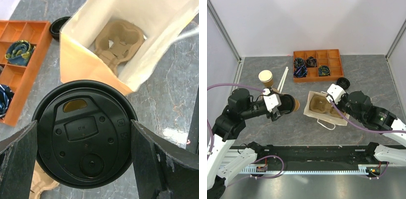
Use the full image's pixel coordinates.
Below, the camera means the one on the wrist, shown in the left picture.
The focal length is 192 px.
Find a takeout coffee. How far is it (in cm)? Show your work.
Pixel: (84, 136)
Opposite edges: (76, 187), (89, 80)
Apparent size = √((89 − 76)² + (187 − 80)²) = 108 px
Physical size ≈ 8.3 cm
Distance = focal length × physical size / apparent size = 192 × 8.3 / 108 = 14.8 cm
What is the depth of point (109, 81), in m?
0.252
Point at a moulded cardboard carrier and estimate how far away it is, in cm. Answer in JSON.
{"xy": [118, 45], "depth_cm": 47.7}
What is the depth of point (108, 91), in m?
0.151
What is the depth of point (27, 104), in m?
0.574
